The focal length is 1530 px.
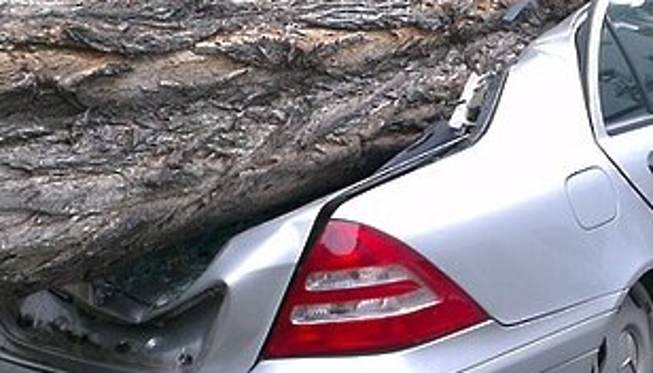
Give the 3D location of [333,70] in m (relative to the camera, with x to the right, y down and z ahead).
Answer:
(0.02, -0.35, 4.71)

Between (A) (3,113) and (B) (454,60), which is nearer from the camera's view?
(A) (3,113)

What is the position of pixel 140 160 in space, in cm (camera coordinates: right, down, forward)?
(-47, -7, 401)

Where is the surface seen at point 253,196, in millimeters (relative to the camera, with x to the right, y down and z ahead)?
(-197, 26, 4214)

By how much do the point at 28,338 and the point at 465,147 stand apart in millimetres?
1281

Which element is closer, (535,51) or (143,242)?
(143,242)

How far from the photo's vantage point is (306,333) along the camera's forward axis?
379cm

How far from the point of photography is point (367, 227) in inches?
149

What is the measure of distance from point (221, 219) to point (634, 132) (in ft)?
4.38

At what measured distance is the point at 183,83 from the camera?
4.25 m

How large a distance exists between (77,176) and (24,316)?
0.55 meters

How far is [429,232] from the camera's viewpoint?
3833 millimetres

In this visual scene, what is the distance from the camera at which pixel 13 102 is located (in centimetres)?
387

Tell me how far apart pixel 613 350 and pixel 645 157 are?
598 millimetres

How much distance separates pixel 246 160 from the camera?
13.7 ft

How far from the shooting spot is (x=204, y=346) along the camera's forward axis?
3.87 metres

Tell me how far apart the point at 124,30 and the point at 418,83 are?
1.07 m

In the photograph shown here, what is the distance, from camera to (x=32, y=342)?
419cm

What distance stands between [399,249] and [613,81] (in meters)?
1.28

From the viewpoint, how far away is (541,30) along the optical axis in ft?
17.1

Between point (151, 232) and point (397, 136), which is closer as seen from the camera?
point (151, 232)
